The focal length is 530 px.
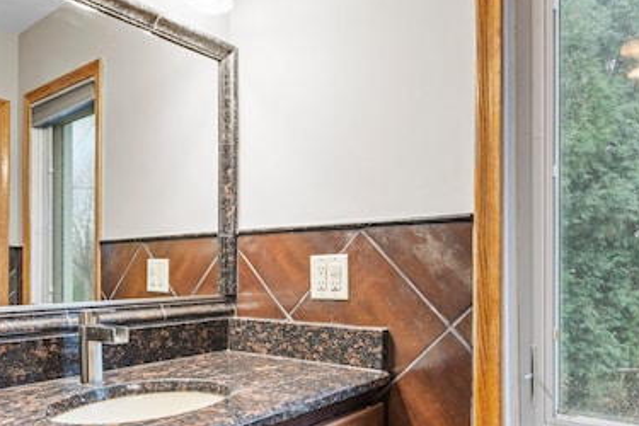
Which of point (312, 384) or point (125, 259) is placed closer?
point (312, 384)

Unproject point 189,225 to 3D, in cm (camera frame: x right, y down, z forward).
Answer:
(-41, 4, 164)

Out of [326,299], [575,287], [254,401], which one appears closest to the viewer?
[254,401]

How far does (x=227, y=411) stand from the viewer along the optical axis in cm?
95

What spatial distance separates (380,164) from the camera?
4.72 ft

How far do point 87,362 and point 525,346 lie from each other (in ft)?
3.38

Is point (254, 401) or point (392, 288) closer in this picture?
point (254, 401)

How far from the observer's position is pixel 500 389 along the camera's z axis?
3.99 feet

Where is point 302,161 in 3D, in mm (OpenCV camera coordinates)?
(-54, -147, 1575)

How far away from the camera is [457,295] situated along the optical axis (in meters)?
1.29

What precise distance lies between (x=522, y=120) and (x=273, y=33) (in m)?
0.79

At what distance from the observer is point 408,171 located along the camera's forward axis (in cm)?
140

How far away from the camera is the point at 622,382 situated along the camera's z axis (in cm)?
117

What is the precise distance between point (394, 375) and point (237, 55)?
111 centimetres

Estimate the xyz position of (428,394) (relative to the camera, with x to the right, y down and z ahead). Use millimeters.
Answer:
(273, 460, 1304)

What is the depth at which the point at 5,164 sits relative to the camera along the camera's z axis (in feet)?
3.91

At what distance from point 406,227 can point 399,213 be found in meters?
0.04

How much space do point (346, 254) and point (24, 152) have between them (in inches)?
33.7

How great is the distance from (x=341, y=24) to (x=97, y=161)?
2.55ft

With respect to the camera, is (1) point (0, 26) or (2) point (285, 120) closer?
(1) point (0, 26)

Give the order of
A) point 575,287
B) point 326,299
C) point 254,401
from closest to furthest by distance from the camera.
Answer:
1. point 254,401
2. point 575,287
3. point 326,299

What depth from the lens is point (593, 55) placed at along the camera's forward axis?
1283mm

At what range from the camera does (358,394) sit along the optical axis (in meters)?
1.24
